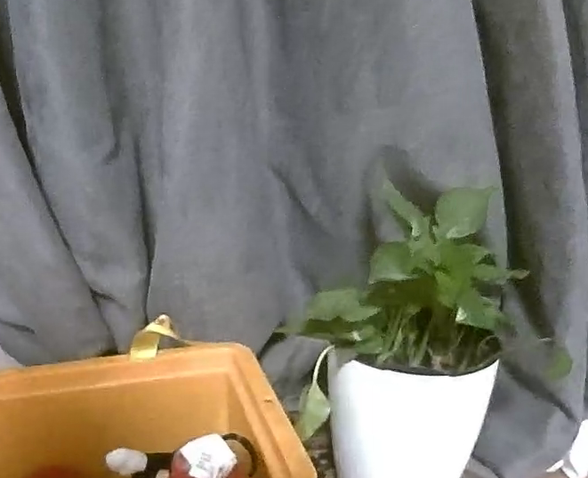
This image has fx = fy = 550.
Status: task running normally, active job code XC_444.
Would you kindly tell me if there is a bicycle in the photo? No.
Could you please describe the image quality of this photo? The photo is somewhat soft and grainy, but the main objects are still recognisable.
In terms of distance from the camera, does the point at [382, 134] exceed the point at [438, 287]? yes
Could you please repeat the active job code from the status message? XC_444
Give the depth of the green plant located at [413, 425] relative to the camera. Relative to the camera, the green plant located at [413, 425] sits at a depth of 14.9 inches.
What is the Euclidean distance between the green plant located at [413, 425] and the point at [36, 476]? From the green plant located at [413, 425] to the point at [36, 476] it is 12.2 inches.
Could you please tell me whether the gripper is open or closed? The gripper isn't visible.
